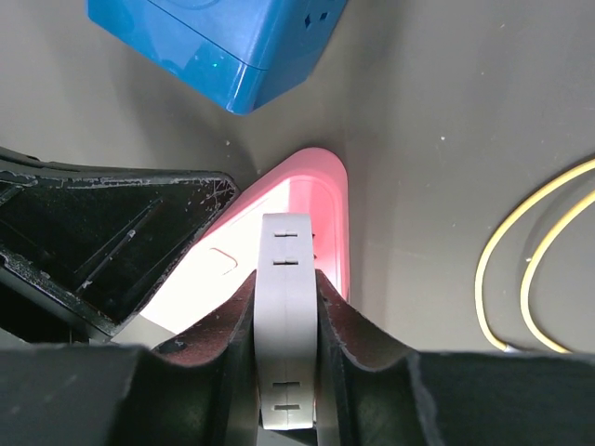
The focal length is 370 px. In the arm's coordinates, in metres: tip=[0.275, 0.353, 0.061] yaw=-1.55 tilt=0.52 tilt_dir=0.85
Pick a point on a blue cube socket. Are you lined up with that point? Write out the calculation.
Blue cube socket: at (243, 51)
Spot straight below the gripper: (311, 241)
Offset right in the image ~ -0.005 m
Offset up in the image ~ 0.084 m
Image right, in the arm's axes = (cos(yaw), sin(yaw)) = (cos(-1.55), sin(-1.55)) = (0.021, -1.000)
Image up, in the arm's axes = (-sin(yaw), cos(yaw)) = (1.000, 0.021)
Move = offset right * image right + offset up * image up = -0.005 * (0.021, -1.000) + 0.084 * (1.000, 0.021) = (0.084, 0.007) m
Goal = tip + move = (0.275, 0.353) + (0.084, 0.007) = (0.359, 0.360) m
Length of the move = sqrt(0.084**2 + 0.007**2) = 0.084 m
Lined up (within 0.02 m)? 0.084 >= 0.02, so no
